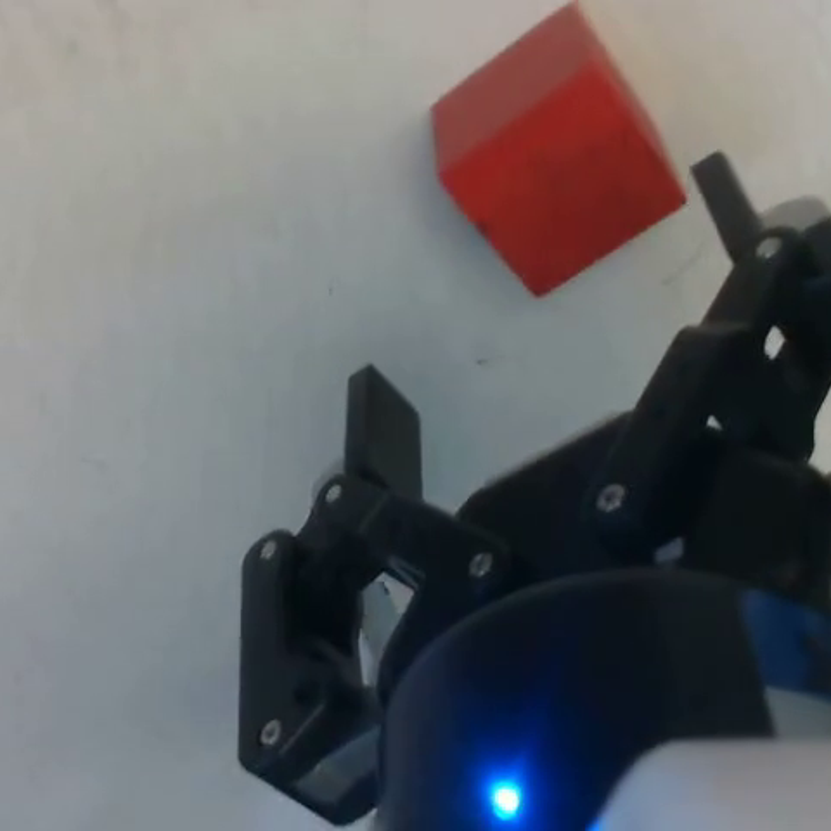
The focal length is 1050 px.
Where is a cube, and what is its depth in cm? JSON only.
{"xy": [558, 148], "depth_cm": 27.0}
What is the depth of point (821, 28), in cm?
30.2
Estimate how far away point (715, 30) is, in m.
0.30
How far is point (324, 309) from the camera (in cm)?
35.7
